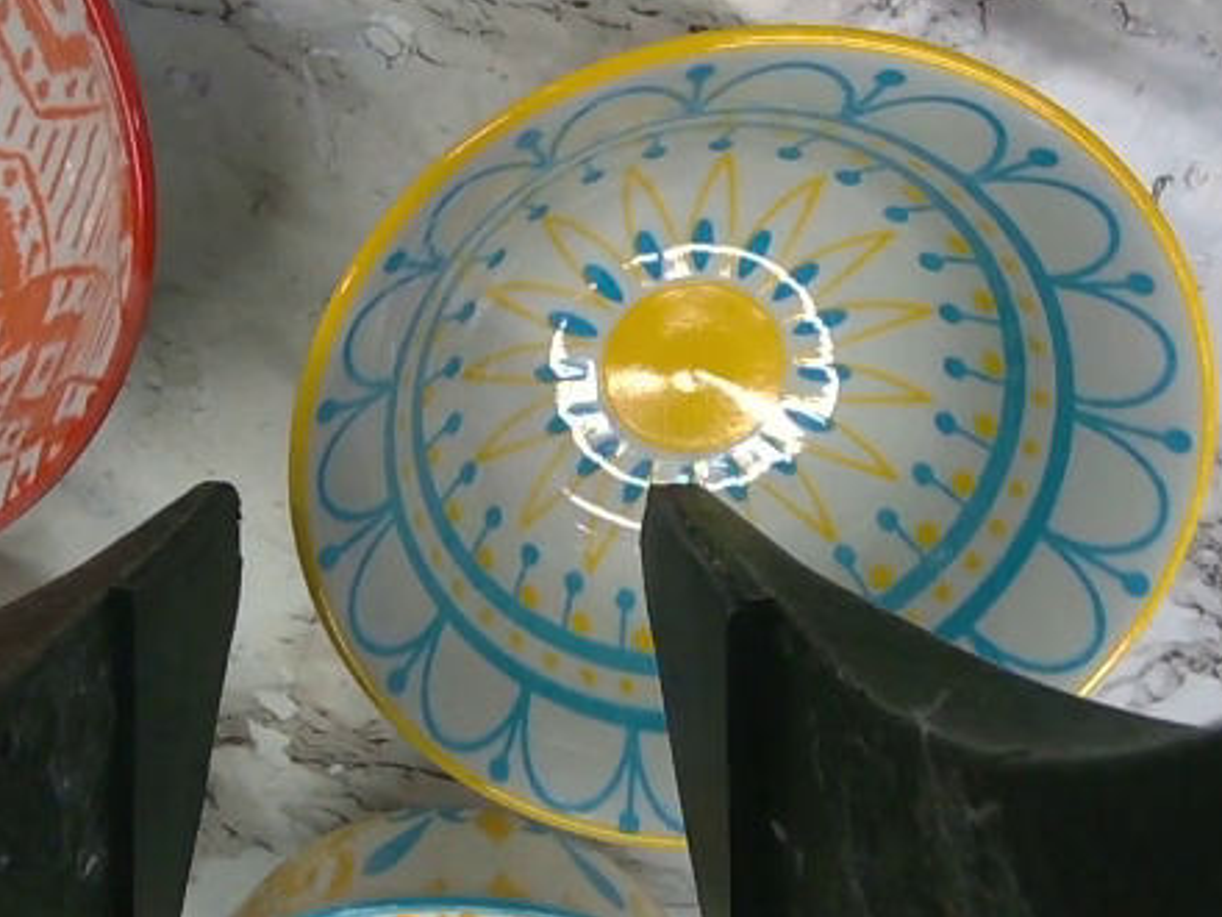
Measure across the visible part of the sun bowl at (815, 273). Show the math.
Actual size ≈ 11.8 cm
Opposite edges: (310, 578), (1177, 249)
Apparent size = √((1177 - 310)² + (578 - 249)²) = 927 px
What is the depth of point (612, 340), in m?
0.184
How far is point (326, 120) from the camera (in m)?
0.181
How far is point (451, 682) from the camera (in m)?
0.165
